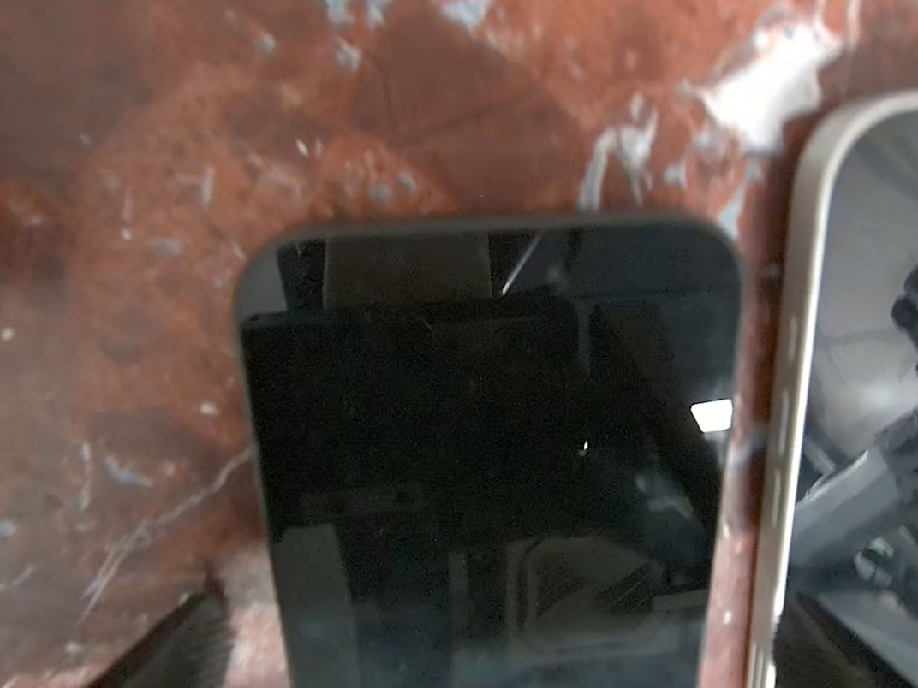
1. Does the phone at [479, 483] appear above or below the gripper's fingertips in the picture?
The phone at [479, 483] appears above the gripper's fingertips in the picture.
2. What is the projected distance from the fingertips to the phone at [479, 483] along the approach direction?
Close to 6 mm.
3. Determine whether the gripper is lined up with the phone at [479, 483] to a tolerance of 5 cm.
yes
